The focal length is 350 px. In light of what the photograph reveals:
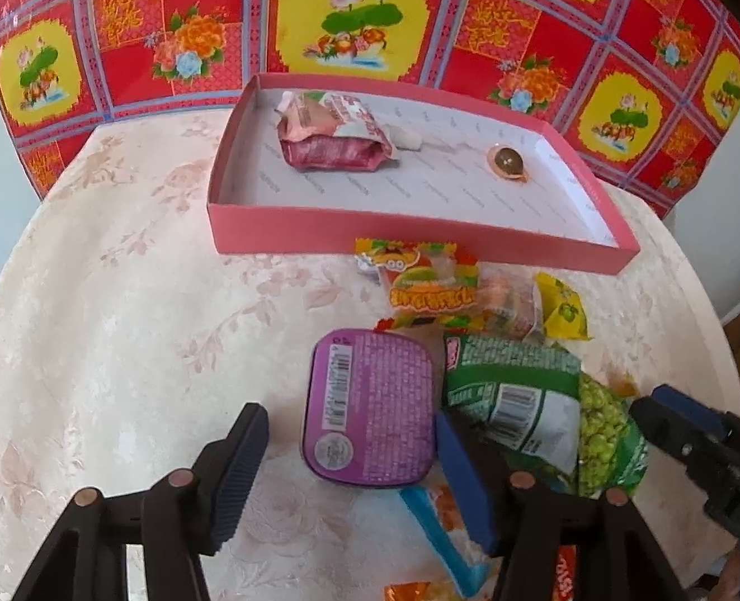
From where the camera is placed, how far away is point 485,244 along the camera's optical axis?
0.172 m

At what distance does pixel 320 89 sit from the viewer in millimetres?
242

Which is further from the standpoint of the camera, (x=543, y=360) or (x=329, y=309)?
(x=329, y=309)

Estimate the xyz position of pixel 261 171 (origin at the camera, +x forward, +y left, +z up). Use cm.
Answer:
(19.5, 6.6, 8.1)

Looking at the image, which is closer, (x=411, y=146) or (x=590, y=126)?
(x=411, y=146)

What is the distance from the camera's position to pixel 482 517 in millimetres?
67

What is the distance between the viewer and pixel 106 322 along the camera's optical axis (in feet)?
0.408

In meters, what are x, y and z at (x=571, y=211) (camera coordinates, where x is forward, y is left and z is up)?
(0.248, -0.173, 0.078)

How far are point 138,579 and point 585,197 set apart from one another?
14.88 inches

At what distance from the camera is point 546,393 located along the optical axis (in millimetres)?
105

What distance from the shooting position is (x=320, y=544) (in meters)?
0.097

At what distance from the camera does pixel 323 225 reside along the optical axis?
150 millimetres

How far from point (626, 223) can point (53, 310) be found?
1.228 feet

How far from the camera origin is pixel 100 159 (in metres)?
0.184

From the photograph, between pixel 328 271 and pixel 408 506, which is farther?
pixel 328 271

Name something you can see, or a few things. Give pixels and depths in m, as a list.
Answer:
- red pouch (331,131): 0.179 m
- pink box (418,232): 0.158 m
- yellow packet (564,310): 0.162 m
- blue packet (441,534): 0.090 m
- purple tin (371,411): 0.108 m
- round brown candy (507,160): 0.244 m

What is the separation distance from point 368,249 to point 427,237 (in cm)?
3.0

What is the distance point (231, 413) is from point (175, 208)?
0.126 m
